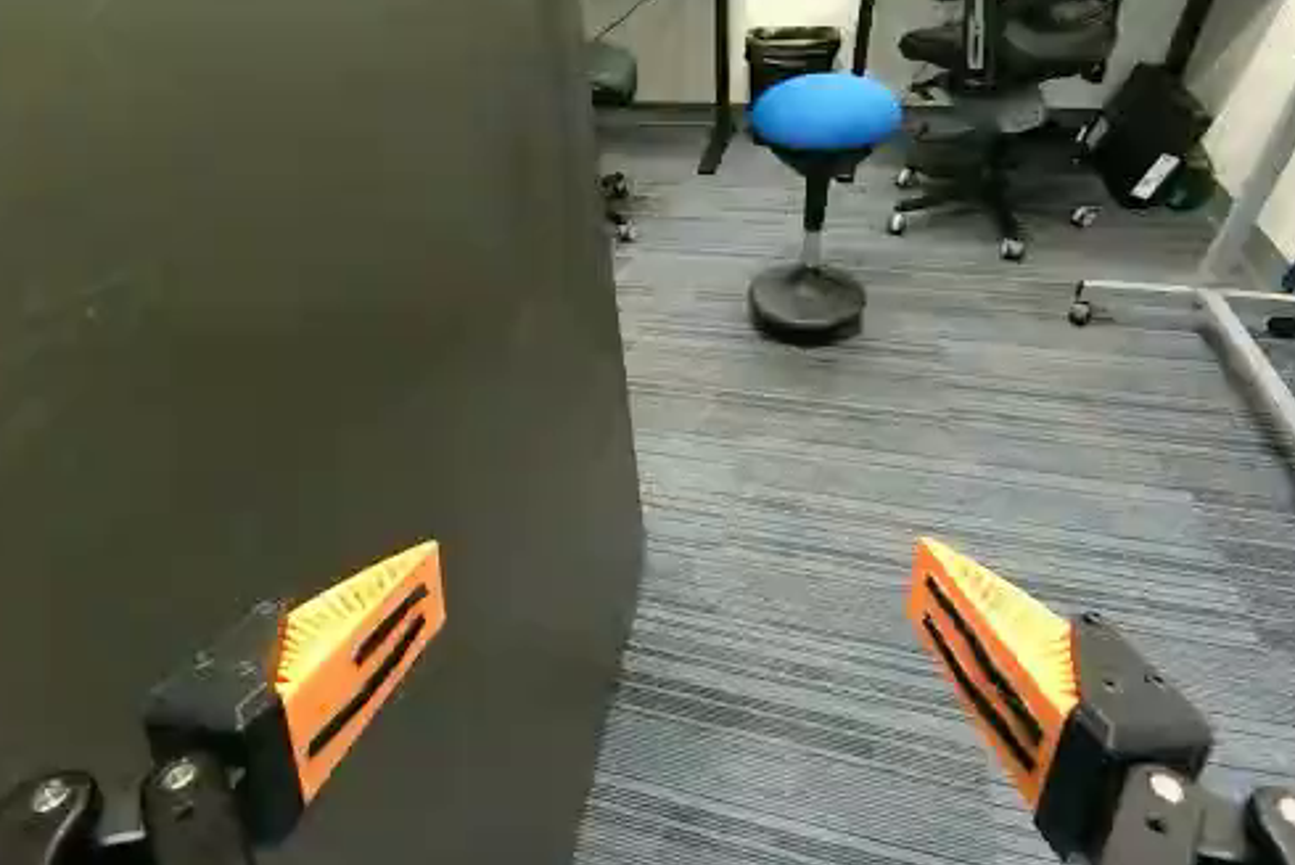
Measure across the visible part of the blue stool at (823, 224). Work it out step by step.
Real span ≈ 60.3 cm
Edges: (822, 340), (826, 75)
Span in pixels = √((826 − 822)² + (340 − 75)²) = 265 px
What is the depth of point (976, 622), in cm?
14.4
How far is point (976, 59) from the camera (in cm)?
167.9
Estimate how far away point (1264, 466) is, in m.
1.270
